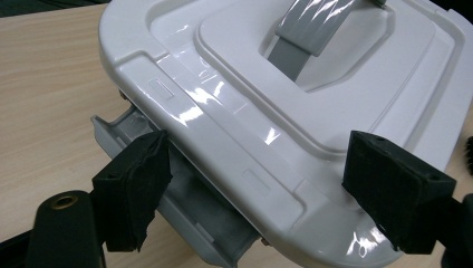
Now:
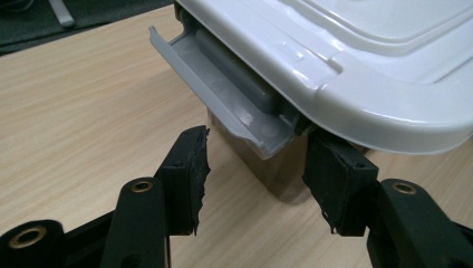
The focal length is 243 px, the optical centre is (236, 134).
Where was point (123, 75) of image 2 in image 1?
hidden
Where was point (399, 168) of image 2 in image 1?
hidden
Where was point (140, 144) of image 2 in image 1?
hidden
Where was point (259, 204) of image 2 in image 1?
hidden
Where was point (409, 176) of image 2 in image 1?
hidden
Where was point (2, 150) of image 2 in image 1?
[76, 93]
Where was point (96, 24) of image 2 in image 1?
out of view
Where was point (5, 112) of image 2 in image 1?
[75, 59]
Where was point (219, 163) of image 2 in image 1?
hidden
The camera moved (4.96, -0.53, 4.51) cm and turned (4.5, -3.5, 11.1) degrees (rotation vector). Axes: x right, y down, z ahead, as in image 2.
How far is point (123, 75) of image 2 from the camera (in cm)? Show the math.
Same point in image 1: hidden, so can't triangulate
Depth: about 26.0 cm
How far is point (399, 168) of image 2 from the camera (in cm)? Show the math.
Same point in image 1: hidden, so can't triangulate
Depth: about 22.0 cm
